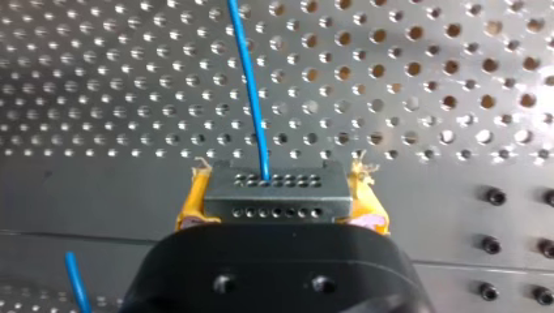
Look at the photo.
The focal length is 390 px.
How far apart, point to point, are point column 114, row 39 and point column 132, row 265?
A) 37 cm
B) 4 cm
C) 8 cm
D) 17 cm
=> D
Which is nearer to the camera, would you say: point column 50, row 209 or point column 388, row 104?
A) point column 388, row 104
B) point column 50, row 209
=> A
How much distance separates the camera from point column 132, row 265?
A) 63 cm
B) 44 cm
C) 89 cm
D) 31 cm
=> D
